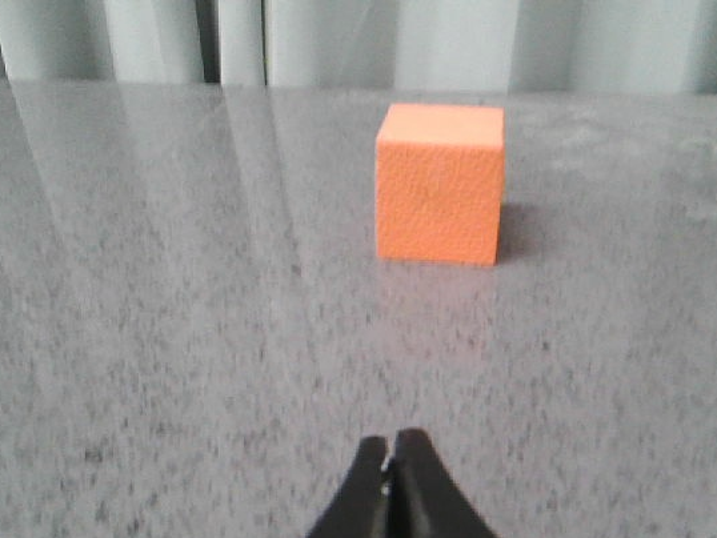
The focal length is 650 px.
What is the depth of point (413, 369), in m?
0.251
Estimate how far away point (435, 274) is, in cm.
31.8
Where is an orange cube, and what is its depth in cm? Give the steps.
Pixel: (439, 181)
Endpoints: (376, 182), (504, 186)
Apparent size = √((504 - 376)² + (186 - 182)²) = 128 px
Actual size ≈ 5.9 cm
Distance from the camera = focal length × actual size / apparent size = 650 × 5.9 / 128 = 30.0 cm
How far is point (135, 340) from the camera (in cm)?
26.7
